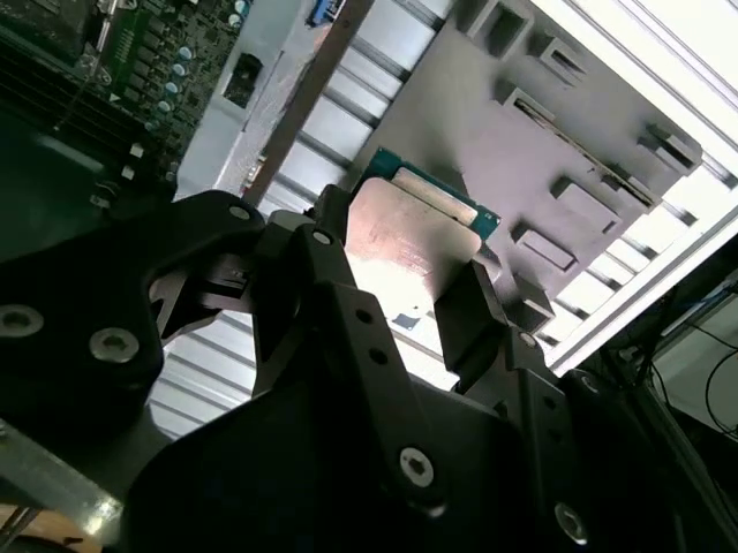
- range to the spot at pixel (484, 474): 0.075 m.
- the spot at pixel (175, 219) → the spot at pixel (225, 348) length: 0.395 m.
- distance camera to the spot at pixel (225, 348): 0.465 m.
- more distant of the spot at pixel (175, 219) / the spot at pixel (401, 274): The spot at pixel (401, 274).
- direct distance the spot at pixel (428, 72)–the spot at pixel (303, 232): 0.256 m.
